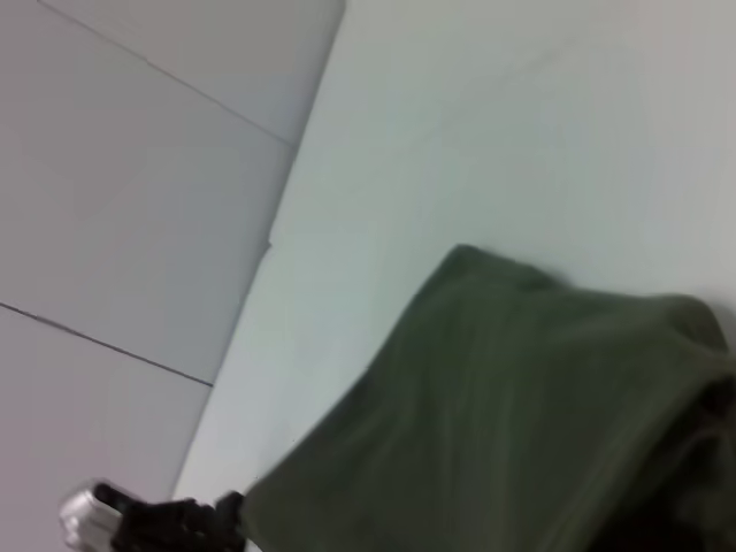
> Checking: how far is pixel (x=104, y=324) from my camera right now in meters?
0.887 meters
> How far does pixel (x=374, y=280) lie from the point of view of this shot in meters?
0.634 meters
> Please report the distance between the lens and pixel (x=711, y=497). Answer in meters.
0.248 meters
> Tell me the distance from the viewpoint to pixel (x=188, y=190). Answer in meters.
0.981 meters
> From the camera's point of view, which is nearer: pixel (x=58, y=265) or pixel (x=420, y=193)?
pixel (x=420, y=193)
